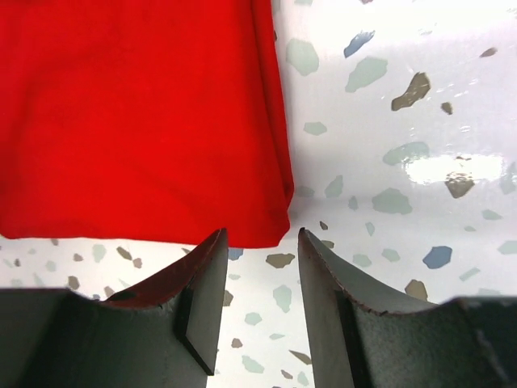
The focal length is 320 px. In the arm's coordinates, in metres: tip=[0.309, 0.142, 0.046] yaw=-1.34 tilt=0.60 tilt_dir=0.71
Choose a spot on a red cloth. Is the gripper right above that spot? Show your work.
Red cloth: at (142, 119)
Spot straight below the gripper: (276, 217)
Offset right in the image ≈ -0.083 m
Offset up in the image ≈ 0.048 m
Image right, in the arm's axes = (cos(yaw), sin(yaw)) = (cos(-1.34), sin(-1.34)) = (0.229, -0.973)
Image up, in the arm's axes = (-sin(yaw), cos(yaw)) = (0.973, 0.229)
Move = offset right × image right + offset up × image up = -0.083 × (0.229, -0.973) + 0.048 × (0.973, 0.229) = (0.028, 0.092) m
Goal = tip + move = (0.309, 0.142) + (0.028, 0.092) = (0.337, 0.234) m
Distance to move = √(0.028² + 0.092²) = 0.096 m
Lined up (within 0.02 m)? 0.096 ≥ 0.02, so no
